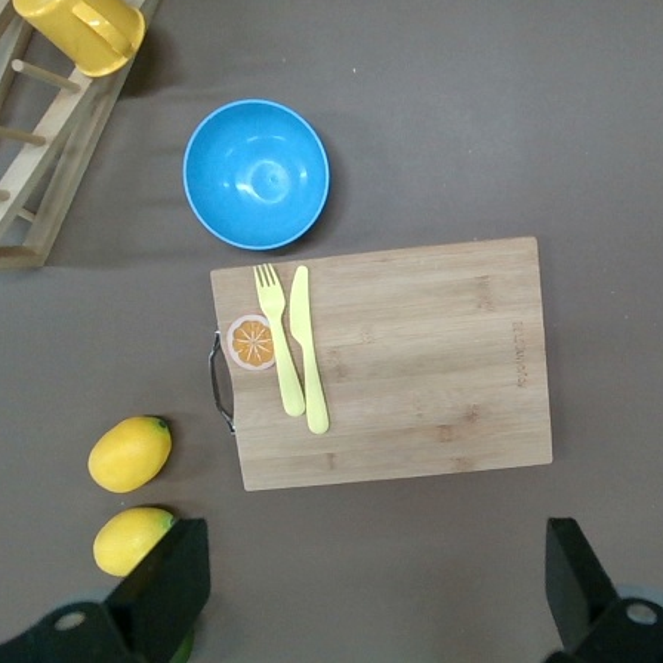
Before I do anything, I need to know how wide the orange at pixel (x=250, y=345) is. Roughly is fine. Tell me briefly.
The orange at pixel (x=250, y=345): about 5 cm.
Compute the norm of the vector from the wooden cutting board at pixel (x=431, y=333) to the orange at pixel (x=250, y=345). Roughly is fine. Answer in a sentence.
My estimate is 18 cm.
Looking at this photo, what's the depth of the wooden cutting board at pixel (x=431, y=333)? Roughly is fine. Tell me briefly.
Around 58 cm.
Range to the orange at pixel (x=250, y=345)? Roughly is fine. Tell me briefly.
Approximately 58 cm.
